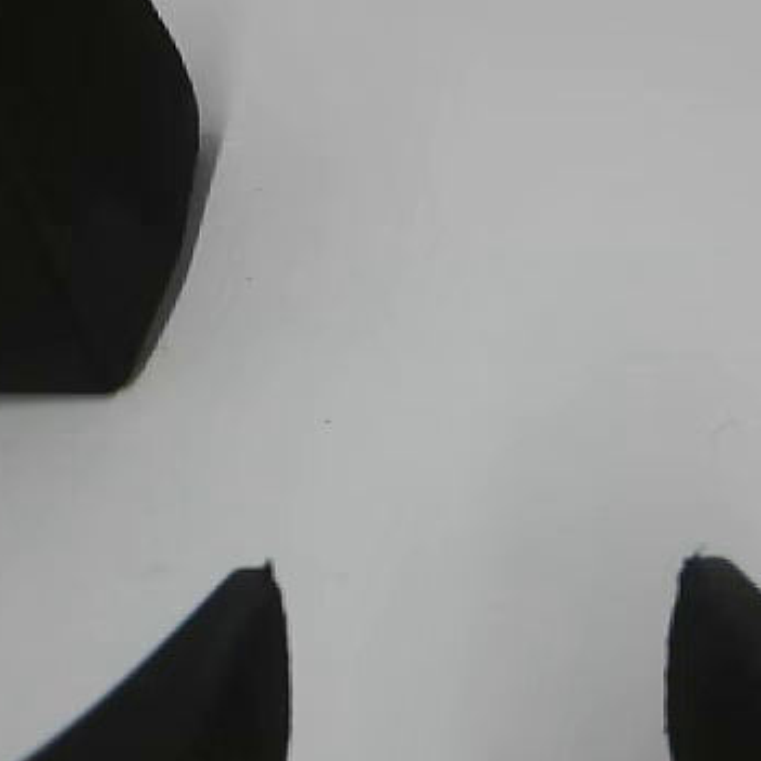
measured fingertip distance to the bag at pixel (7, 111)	12 in.
